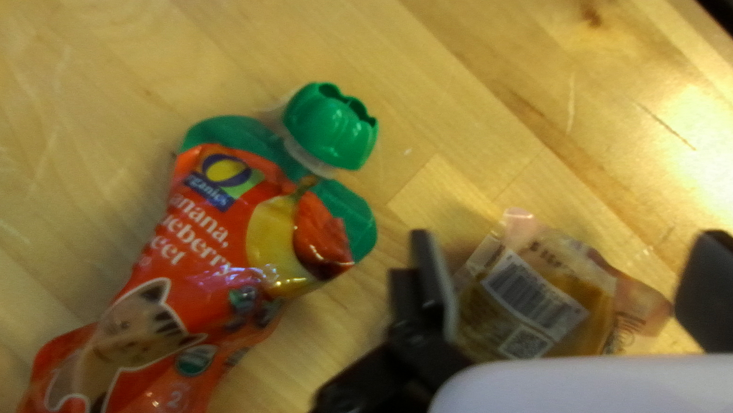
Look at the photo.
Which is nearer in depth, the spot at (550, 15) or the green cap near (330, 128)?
The green cap near (330, 128).
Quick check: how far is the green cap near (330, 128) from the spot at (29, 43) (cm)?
12.1cm.
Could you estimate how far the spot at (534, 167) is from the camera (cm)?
18.0cm.
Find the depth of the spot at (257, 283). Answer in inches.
6.1in.
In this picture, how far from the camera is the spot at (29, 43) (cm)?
18.1cm.
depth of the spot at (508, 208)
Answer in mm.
181mm.
